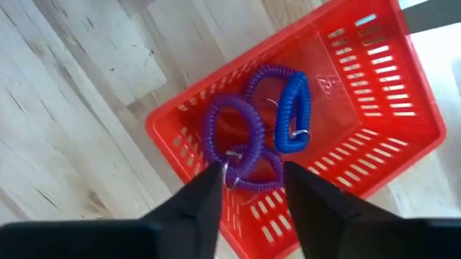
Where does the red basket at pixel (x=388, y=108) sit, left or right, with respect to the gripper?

The red basket at pixel (x=388, y=108)? right.

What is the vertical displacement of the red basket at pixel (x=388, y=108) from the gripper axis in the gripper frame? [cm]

Moving 1.0 centimetres up aligns it.

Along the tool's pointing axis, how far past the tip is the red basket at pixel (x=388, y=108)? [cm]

The red basket at pixel (x=388, y=108): 6.9 centimetres.

